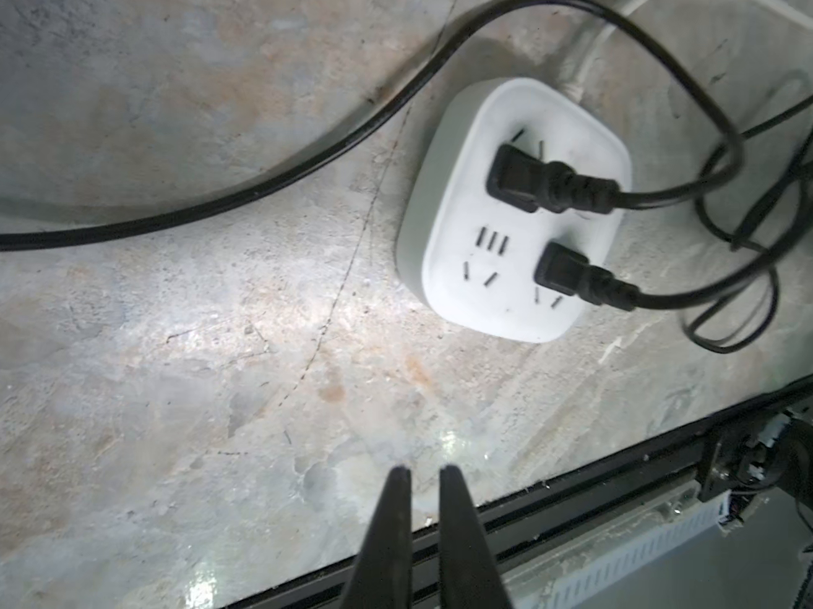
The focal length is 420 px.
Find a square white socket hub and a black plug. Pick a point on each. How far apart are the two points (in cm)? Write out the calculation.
Square white socket hub: pixel (471, 242), depth ≈ 16.8 cm
Black plug: pixel (533, 185), depth ≈ 15.4 cm
Difference across the image ≈ 2.9 cm
Depth difference = 16.8 − 15.4 = 1.4 cm
Straight-line distance = √(difference across the image² + depth difference²) = √(2.9² + 1.4²) = 3.2 cm
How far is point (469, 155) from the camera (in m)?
0.159
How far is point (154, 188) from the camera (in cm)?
14.0
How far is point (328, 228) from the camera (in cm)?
17.1
